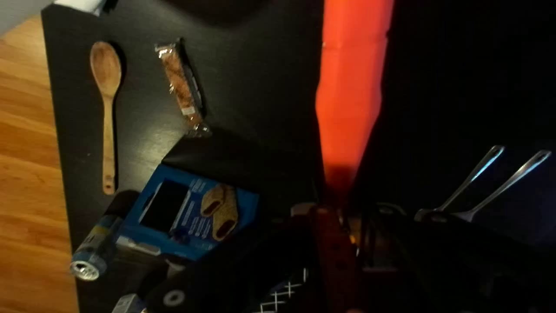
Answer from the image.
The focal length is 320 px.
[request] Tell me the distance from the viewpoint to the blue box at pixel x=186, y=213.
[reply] Approximately 54.5 cm.
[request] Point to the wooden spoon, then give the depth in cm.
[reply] x=105, y=78, 50.7 cm
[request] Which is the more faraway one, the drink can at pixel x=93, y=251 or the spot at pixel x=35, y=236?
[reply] The spot at pixel x=35, y=236.
